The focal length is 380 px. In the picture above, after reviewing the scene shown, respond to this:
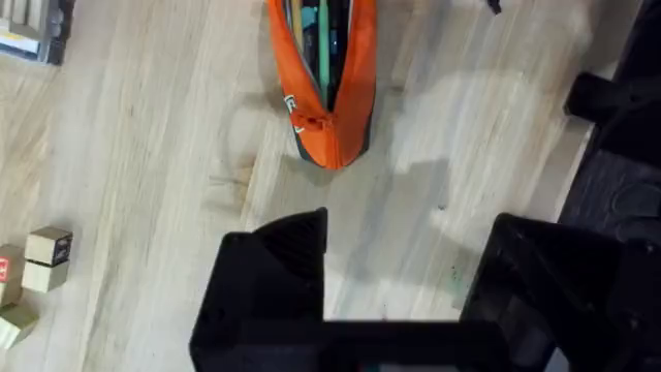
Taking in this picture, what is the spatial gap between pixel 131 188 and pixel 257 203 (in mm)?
145

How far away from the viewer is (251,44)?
16.16 inches

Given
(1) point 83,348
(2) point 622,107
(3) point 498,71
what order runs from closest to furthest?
1. (2) point 622,107
2. (3) point 498,71
3. (1) point 83,348

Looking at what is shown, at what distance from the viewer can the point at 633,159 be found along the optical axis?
1104 mm

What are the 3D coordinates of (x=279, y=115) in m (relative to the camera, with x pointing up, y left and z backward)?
(0.084, 0.054, -0.421)

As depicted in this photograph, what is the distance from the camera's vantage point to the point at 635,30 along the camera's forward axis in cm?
40.7

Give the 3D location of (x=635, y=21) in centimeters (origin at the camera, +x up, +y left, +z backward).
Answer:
(18.2, -33.3, -40.6)

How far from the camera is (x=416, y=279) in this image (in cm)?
45.0

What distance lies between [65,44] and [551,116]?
540mm

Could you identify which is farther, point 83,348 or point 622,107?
point 83,348

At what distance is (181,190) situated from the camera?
43.3cm

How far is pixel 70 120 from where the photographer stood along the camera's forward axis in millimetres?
421

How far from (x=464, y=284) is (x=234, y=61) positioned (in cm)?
37.0

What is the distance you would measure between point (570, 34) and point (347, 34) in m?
0.25

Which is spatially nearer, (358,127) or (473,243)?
(358,127)

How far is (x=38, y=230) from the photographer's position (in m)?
0.42

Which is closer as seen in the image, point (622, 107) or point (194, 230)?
point (622, 107)

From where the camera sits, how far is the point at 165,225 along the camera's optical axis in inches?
17.26

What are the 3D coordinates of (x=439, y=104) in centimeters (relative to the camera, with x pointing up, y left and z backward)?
(9.5, -12.5, -42.0)

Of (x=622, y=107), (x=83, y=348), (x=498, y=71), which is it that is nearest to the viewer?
(x=622, y=107)

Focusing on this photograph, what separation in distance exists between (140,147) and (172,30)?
133 millimetres

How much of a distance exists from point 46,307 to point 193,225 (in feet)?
0.68

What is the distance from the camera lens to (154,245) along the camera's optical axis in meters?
0.44
